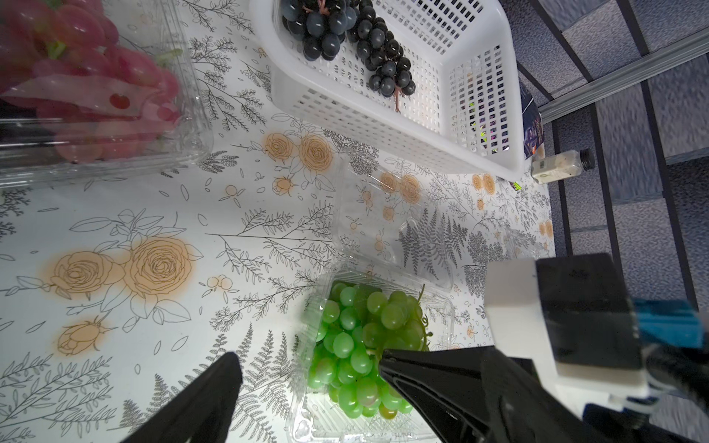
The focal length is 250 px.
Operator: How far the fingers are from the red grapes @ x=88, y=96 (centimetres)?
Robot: 18.6
